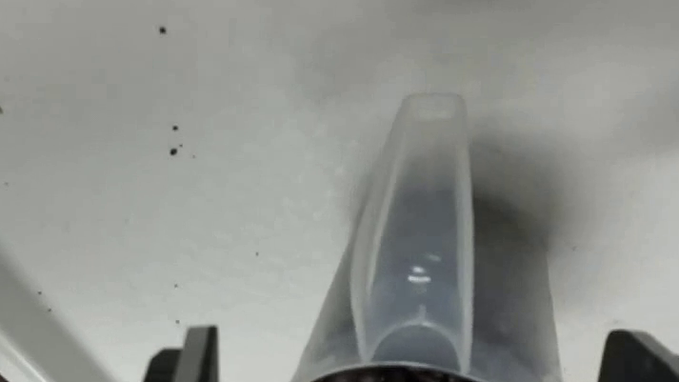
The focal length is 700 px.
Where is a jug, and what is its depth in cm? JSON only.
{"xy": [422, 312], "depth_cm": 17.4}
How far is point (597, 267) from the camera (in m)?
0.249
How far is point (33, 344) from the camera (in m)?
0.354
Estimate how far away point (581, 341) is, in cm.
27.5
